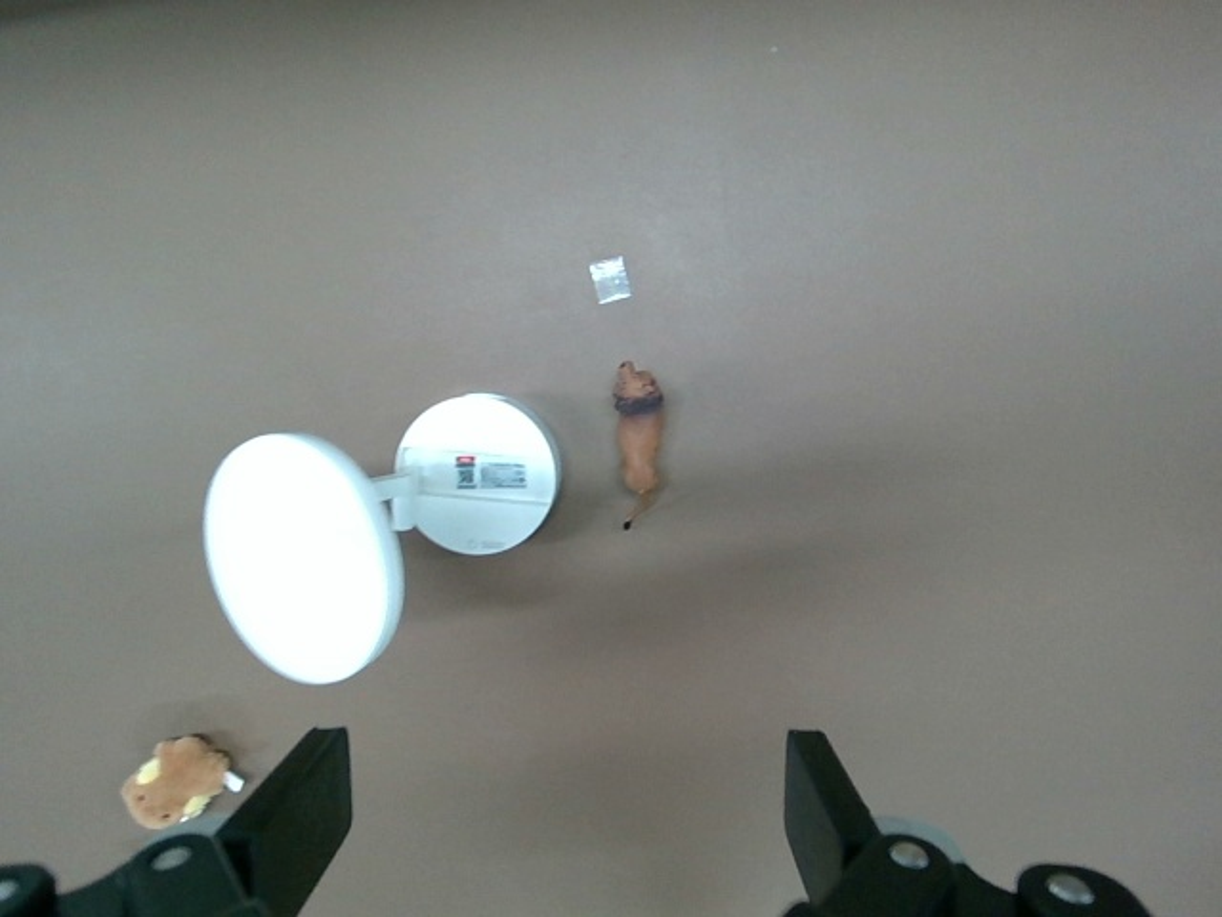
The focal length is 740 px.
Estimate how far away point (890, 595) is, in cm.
56.8
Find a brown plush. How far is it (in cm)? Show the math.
Location: (178, 780)
Endpoints: (151, 757), (204, 810)
Span in the image = sqrt((204 - 151)^2 + (810 - 757)^2) = 75 px
Real span ≈ 6.1 cm
Depth = focal length * real span / span in the image = 740 * 6.1 / 75 = 60.2 cm
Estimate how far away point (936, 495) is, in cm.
55.4
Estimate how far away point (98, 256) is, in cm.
55.6
